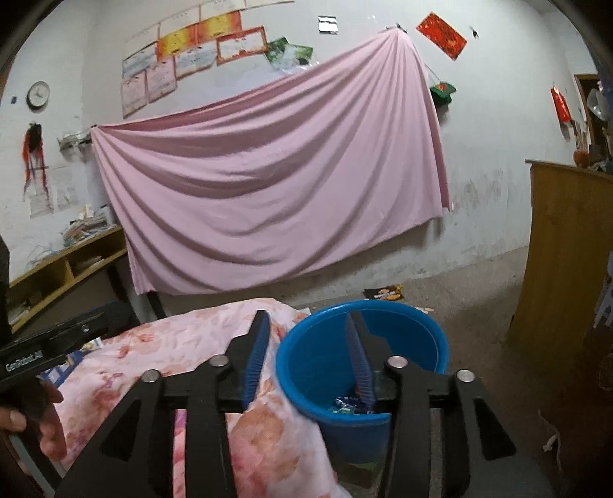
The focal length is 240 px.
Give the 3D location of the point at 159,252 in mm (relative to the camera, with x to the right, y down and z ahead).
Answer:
(-744, -16, 1056)

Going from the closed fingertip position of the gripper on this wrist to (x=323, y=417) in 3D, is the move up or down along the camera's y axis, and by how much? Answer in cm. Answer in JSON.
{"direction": "down", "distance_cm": 15.5}

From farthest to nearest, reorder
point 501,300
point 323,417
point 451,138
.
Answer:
1. point 451,138
2. point 501,300
3. point 323,417

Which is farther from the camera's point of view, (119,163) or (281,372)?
(119,163)

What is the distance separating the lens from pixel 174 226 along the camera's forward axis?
1.040 m

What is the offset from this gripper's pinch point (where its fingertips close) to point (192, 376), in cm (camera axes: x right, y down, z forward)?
(-4.2, 0.8, -5.8)

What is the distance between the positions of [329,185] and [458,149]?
833 millimetres

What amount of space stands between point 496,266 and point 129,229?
2226mm

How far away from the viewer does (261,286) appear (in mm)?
1286

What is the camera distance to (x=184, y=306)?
51.49 inches

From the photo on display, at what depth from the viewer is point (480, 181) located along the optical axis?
1.111m

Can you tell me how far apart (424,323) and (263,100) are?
110.0 centimetres

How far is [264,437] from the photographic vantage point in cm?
18.2

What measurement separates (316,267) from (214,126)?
0.859 metres

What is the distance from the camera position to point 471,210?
3.847 feet

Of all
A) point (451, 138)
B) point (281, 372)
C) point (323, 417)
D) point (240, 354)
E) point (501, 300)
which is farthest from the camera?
point (451, 138)

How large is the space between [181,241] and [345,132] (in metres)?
0.966

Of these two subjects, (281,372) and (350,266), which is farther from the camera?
(350,266)

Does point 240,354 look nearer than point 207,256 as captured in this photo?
Yes

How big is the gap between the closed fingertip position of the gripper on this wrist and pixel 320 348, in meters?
0.335

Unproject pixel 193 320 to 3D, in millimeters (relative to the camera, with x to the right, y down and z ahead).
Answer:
(-217, 127, 415)

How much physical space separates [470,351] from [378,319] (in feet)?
2.098

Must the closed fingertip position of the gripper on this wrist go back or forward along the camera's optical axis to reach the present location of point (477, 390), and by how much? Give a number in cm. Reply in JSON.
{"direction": "back", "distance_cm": 7.6}

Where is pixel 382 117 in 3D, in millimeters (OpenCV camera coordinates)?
(384, -677, 966)

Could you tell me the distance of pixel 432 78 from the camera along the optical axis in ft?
2.949

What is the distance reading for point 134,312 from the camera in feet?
4.320

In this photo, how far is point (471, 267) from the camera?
125.9 cm
